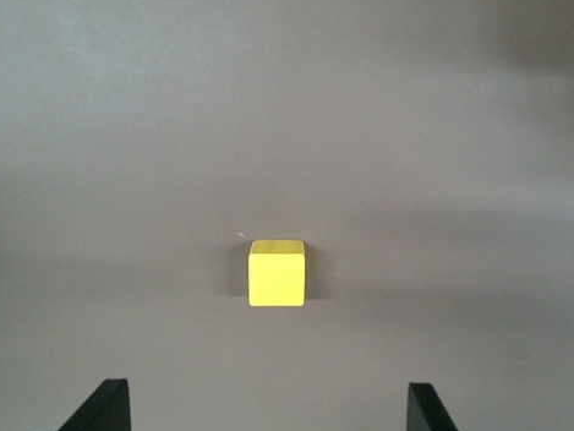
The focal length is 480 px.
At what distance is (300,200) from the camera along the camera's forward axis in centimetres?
45.5

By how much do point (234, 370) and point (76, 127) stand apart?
287 millimetres

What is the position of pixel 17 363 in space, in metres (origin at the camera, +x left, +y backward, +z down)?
(0.286, -0.507, 0.157)

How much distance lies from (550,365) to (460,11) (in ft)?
1.201

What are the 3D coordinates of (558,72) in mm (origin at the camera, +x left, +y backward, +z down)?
(-246, -418, -129)

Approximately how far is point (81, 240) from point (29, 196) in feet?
0.209

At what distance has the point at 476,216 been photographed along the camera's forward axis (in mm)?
451

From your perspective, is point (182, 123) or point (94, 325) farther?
point (94, 325)

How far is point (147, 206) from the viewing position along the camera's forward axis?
1.520 feet

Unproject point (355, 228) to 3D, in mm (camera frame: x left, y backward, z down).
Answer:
(-67, -459, 12)

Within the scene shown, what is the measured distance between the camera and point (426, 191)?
448 mm

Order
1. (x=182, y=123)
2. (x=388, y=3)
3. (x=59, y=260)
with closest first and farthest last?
1. (x=388, y=3)
2. (x=182, y=123)
3. (x=59, y=260)

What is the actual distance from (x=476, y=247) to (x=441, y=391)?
161 millimetres

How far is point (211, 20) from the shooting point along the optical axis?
0.423 m

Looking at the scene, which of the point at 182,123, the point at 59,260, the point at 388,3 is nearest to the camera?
the point at 388,3

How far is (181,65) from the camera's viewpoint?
43.3cm

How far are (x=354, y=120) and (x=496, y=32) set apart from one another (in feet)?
0.481

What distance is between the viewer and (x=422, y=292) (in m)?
0.471

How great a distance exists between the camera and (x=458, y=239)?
1.499 ft

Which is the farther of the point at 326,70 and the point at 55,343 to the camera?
the point at 55,343

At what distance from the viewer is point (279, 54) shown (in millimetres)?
426

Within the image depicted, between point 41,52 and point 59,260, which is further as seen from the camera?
point 59,260

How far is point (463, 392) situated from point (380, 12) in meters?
0.390
